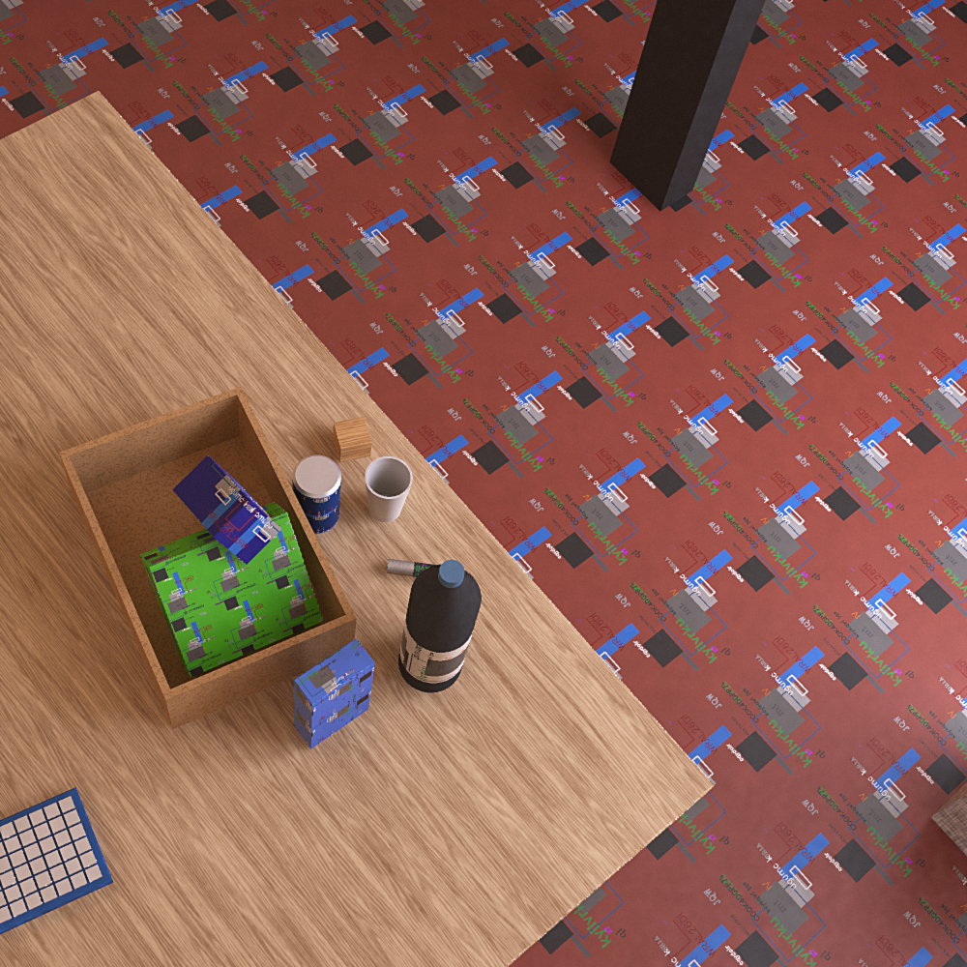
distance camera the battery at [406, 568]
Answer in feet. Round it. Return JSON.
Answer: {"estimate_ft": 7}
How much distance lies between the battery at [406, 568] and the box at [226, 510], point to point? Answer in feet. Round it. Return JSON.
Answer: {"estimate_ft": 1}
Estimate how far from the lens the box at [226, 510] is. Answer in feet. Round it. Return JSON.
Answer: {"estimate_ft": 6}
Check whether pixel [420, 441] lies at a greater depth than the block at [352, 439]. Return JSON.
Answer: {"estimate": true}
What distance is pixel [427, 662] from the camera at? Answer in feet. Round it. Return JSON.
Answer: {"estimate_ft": 6}
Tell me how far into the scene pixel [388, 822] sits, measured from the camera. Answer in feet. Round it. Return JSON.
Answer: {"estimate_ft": 6}
